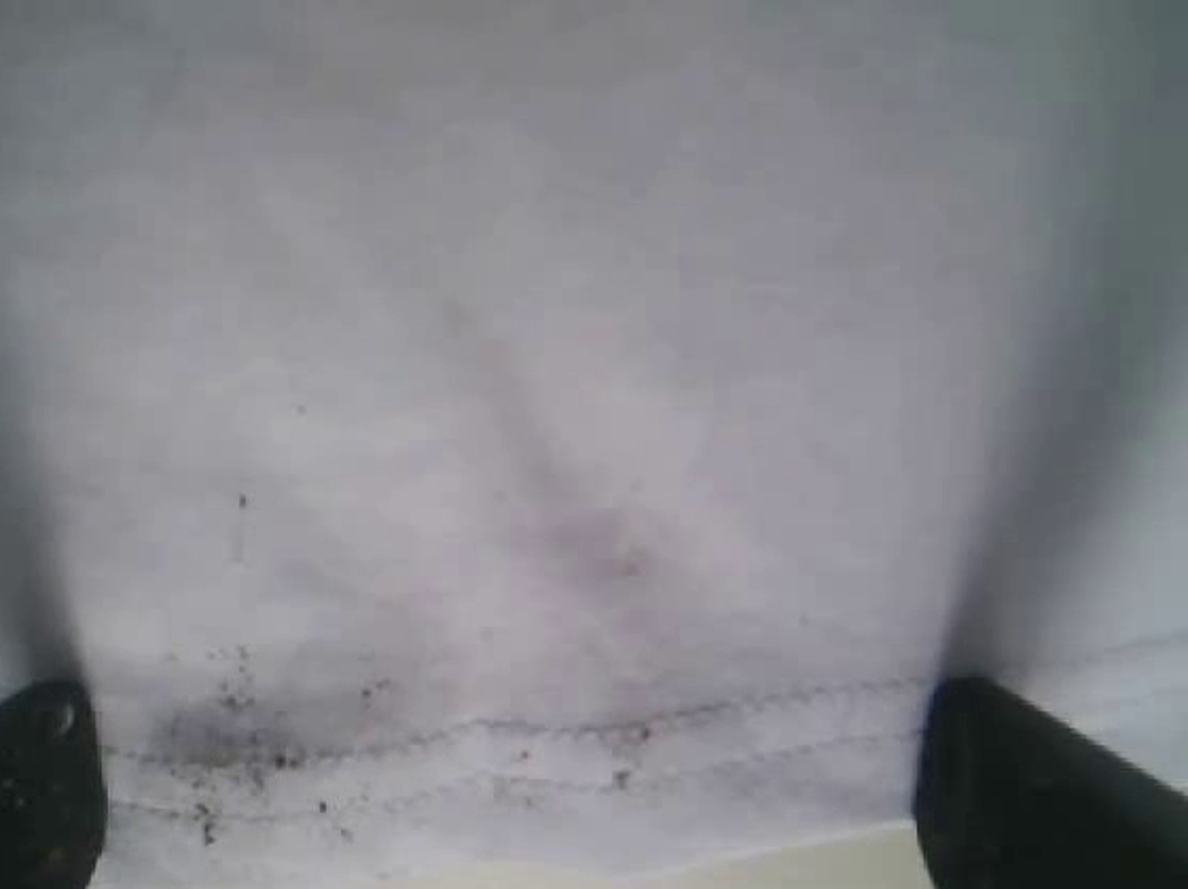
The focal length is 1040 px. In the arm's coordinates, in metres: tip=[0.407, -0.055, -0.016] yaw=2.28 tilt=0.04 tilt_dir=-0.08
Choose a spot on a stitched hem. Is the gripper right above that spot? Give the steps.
Stitched hem: at (511, 773)
Where the gripper would land: (520, 747)
Error right in the image ≈ -0.001 m
Error up in the image ≈ -0.004 m
Image right, in the arm's axes = (cos(yaw), sin(yaw)) = (cos(2.28), sin(2.28)) = (-0.651, 0.759)
Image up, in the arm's axes = (-sin(yaw), cos(yaw)) = (-0.759, -0.651)
Move = error right × image right + error up × image up = -0.001 × (-0.651, 0.759) + (-0.004) × (-0.759, -0.651) = (0.004, 0.002) m
Goal = tip + move = (0.407, -0.055) + (0.004, 0.002) = (0.411, -0.053) m
Distance to move = √(0.004² + 0.002²) = 0.004 m
Lined up (within 0.02 m)? 0.004 < 0.02, so yes
